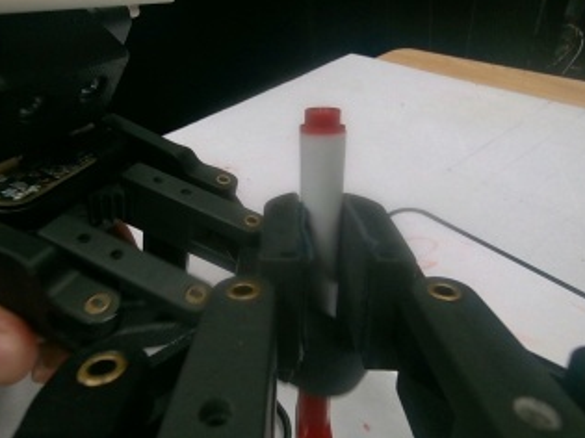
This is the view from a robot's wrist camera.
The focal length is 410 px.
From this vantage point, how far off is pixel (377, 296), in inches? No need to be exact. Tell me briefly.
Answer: That's 3 inches.
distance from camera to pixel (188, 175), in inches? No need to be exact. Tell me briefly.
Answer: 6 inches.
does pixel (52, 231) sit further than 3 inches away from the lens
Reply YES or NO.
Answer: YES
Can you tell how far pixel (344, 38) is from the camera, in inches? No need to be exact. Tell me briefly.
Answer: Around 53 inches.
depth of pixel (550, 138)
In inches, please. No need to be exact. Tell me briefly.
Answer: That's 13 inches.
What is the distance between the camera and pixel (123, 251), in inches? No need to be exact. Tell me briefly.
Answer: About 4 inches from the camera.
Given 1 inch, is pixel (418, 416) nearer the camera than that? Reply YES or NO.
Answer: NO
